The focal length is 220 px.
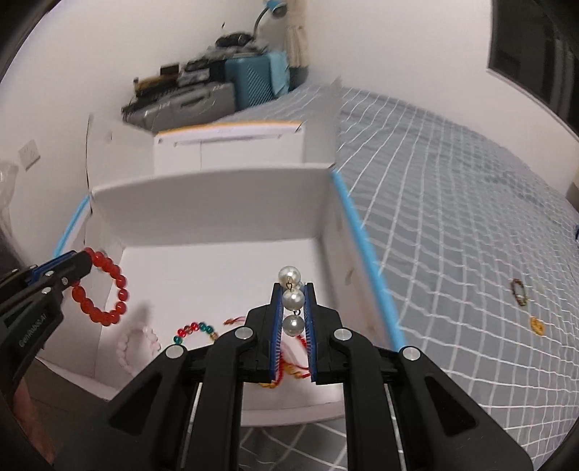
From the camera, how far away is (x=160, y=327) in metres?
0.222

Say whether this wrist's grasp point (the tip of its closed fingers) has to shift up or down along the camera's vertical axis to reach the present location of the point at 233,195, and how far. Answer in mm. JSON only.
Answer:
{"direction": "up", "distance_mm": 85}

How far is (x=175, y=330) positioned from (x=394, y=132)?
896 mm

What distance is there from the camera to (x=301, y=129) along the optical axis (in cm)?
44.5

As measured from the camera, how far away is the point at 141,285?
0.258m

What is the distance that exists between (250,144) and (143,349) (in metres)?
0.420

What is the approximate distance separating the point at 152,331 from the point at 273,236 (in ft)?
0.696

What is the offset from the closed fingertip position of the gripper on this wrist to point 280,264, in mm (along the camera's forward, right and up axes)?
(168, -21, -1)

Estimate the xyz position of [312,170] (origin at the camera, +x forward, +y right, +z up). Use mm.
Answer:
(245, 19, 74)

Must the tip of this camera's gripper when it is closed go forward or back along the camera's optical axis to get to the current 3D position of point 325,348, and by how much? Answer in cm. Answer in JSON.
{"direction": "back", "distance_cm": 5.9}

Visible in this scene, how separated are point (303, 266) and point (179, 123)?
27.99 inches

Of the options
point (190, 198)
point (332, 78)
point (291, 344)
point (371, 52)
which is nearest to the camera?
point (291, 344)

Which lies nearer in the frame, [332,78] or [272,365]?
[272,365]

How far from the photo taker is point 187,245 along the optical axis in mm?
309

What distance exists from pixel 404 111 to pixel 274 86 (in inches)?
25.60

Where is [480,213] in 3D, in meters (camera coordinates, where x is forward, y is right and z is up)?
(0.432, 0.480, 0.058)

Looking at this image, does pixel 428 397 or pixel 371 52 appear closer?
pixel 428 397

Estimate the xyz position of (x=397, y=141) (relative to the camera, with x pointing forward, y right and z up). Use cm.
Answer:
(68.5, 36.0, 33.8)

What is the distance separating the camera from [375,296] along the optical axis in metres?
0.148

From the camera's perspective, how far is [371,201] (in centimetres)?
40.5

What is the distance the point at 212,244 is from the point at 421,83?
1.170m

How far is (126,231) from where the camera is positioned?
10.68 inches

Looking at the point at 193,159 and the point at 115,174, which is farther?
the point at 193,159

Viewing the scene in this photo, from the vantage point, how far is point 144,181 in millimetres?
222

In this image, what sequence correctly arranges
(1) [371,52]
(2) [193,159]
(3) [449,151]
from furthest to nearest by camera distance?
(1) [371,52] > (3) [449,151] > (2) [193,159]

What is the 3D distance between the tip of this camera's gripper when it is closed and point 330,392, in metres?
0.143

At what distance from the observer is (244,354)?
0.220ft
